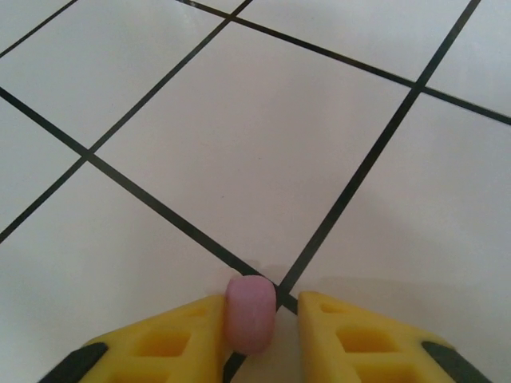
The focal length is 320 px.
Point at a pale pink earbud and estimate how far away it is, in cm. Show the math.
Location: (250, 313)
Edges: (249, 354), (251, 275)
Size in pixels = √((251 - 249)² + (354 - 275)²) = 79 px
Real size ≈ 2.2 cm
Distance = focal length × real size / size in pixels = 320 × 2.2 / 79 = 8.9 cm
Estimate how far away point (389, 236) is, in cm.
10.2
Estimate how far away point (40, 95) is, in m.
0.156
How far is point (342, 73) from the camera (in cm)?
13.7
